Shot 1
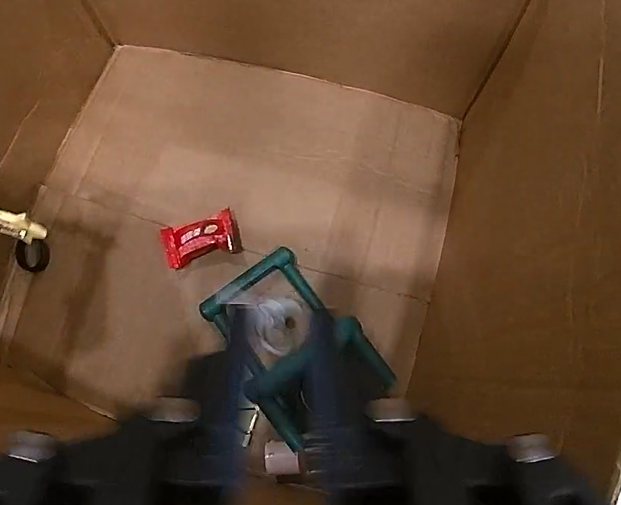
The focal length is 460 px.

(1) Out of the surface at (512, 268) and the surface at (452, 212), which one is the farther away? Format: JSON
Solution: {"estimate": "surface at (452, 212)"}
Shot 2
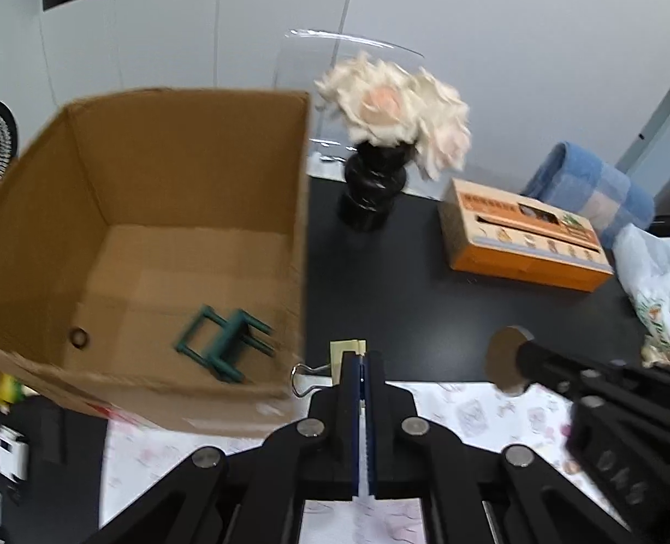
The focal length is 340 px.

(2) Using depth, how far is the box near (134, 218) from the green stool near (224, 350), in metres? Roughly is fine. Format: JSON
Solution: {"estimate_m": 0.25}
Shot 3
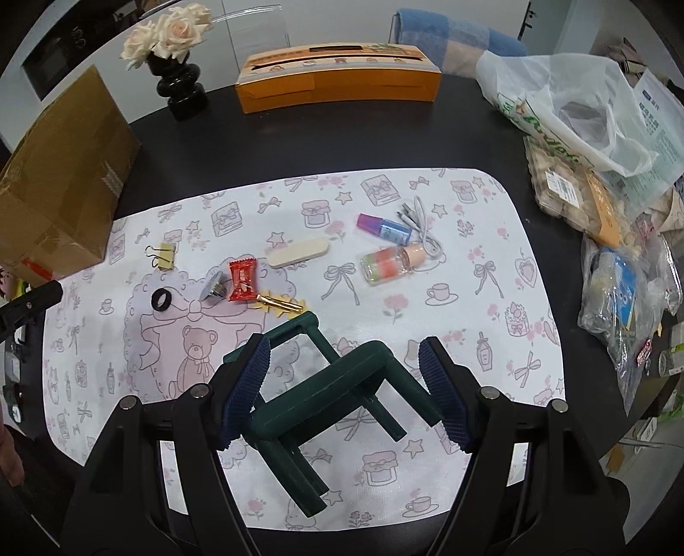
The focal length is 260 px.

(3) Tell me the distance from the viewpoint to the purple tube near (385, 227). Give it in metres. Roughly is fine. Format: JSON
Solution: {"estimate_m": 0.26}
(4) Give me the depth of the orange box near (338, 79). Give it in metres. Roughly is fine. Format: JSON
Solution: {"estimate_m": 0.34}
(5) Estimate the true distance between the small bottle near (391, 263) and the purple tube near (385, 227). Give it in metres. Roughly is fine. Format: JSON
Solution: {"estimate_m": 0.04}
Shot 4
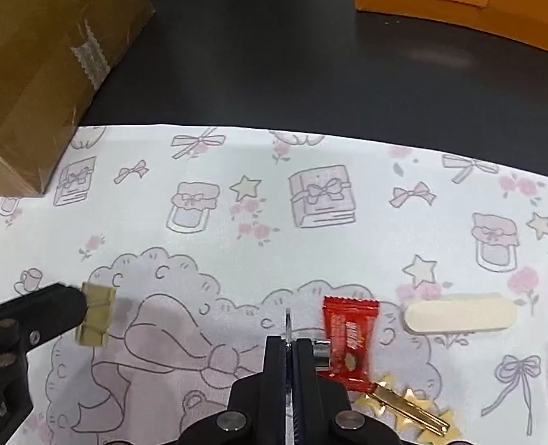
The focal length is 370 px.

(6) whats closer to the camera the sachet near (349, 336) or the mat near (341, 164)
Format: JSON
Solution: {"estimate": "sachet"}
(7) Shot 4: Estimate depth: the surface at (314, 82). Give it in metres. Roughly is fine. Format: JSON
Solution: {"estimate_m": 0.27}
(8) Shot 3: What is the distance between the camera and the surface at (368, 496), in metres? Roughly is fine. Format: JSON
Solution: {"estimate_m": 0.18}
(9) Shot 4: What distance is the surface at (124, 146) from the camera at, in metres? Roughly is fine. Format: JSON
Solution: {"estimate_m": 0.27}
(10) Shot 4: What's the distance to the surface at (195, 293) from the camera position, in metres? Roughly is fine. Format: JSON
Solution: {"estimate_m": 0.20}
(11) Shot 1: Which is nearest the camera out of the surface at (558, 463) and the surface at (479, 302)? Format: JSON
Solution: {"estimate": "surface at (558, 463)"}
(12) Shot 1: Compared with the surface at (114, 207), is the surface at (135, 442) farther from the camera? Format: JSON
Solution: {"estimate": false}
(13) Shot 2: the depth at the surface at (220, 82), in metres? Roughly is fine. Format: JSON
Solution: {"estimate_m": 1.04}
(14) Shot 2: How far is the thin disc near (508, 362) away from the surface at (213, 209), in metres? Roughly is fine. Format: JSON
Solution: {"estimate_m": 0.38}
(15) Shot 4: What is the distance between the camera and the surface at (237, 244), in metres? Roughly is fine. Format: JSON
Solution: {"estimate_m": 0.21}
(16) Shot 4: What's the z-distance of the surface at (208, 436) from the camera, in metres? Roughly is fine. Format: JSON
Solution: {"estimate_m": 0.07}
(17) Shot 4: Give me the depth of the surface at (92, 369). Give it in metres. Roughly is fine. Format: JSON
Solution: {"estimate_m": 0.19}
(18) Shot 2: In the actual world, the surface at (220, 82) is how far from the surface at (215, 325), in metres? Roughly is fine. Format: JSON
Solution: {"estimate_m": 1.06}
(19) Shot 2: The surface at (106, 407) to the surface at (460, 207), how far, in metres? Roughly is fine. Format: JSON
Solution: {"estimate_m": 0.50}
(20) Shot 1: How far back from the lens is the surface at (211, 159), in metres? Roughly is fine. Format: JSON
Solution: {"estimate_m": 0.30}
